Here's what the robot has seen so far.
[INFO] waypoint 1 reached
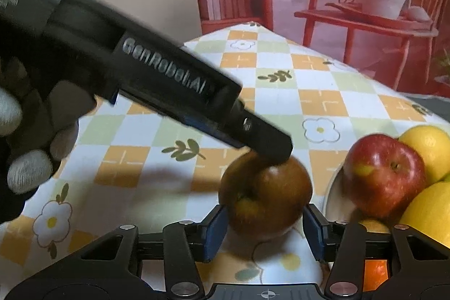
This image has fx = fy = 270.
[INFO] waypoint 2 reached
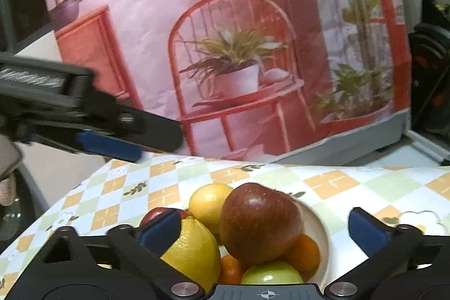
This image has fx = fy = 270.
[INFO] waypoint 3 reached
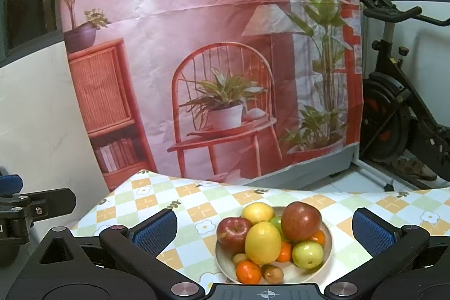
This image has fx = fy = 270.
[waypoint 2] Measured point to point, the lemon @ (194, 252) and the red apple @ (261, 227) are 53 mm apart.
